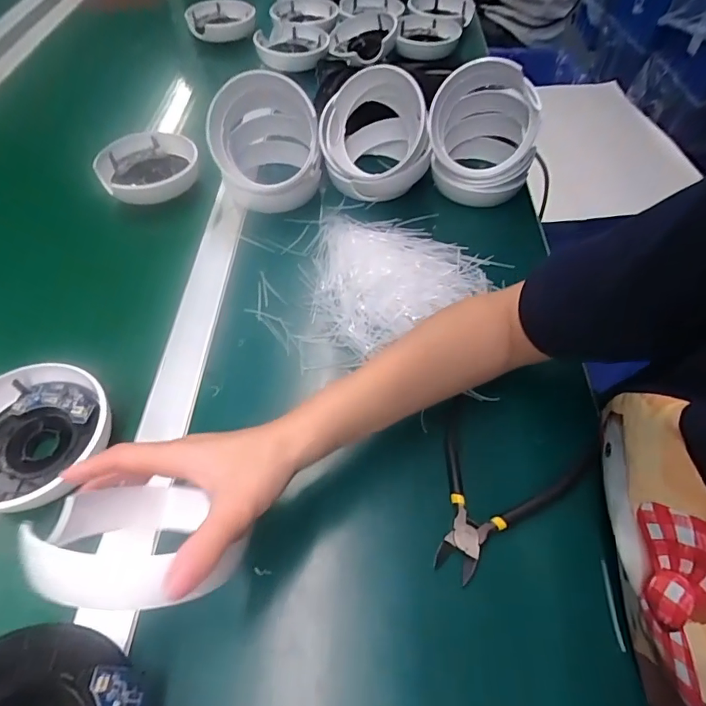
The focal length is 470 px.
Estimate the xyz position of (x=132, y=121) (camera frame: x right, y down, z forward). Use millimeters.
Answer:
(-485, -509, 1026)

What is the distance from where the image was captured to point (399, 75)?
0.511 metres

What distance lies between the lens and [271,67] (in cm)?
75.9

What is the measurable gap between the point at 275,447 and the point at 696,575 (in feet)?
0.753

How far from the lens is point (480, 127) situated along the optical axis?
1.949 ft

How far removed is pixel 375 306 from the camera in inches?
18.06

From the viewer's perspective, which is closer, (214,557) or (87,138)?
(214,557)

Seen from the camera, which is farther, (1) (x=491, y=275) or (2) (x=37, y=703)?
(1) (x=491, y=275)

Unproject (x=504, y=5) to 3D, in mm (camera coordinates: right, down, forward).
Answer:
(394, -902, 1210)

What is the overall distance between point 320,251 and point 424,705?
0.408 meters

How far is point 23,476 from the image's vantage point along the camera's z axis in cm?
35.5

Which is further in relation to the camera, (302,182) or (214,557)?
(302,182)

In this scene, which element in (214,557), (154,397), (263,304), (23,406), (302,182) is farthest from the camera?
(154,397)

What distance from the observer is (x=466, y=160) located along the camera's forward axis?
623 millimetres

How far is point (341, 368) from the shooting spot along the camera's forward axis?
1.403ft

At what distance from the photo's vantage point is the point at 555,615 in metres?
0.318

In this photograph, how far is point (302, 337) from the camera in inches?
17.66

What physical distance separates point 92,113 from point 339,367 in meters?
0.878

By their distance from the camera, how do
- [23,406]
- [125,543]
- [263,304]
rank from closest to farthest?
[125,543]
[23,406]
[263,304]

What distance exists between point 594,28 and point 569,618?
222.9cm

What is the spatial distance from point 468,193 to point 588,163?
2.951 feet

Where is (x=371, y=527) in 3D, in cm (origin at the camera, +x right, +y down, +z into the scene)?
(1.4, 13.1, 35.1)

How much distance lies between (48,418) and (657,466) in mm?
435
